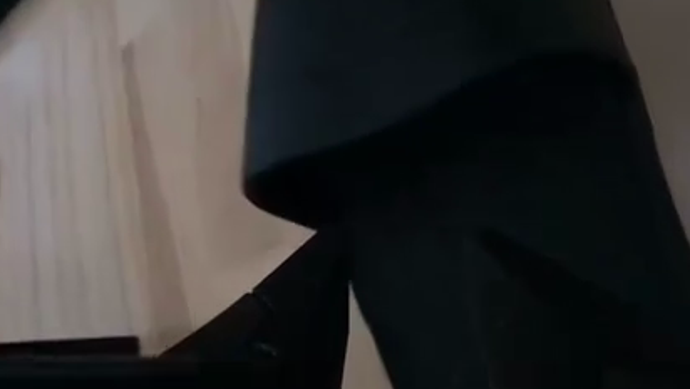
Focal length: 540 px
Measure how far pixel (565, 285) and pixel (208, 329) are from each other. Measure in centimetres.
roughly 4.8 cm
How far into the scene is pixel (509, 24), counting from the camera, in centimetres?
roughly 11.7 cm
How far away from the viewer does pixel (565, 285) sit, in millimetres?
roughly 76 mm
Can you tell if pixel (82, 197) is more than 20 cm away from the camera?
yes
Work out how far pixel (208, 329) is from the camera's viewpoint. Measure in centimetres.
roughly 6.6 cm
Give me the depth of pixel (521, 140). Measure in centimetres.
roughly 14.0 cm
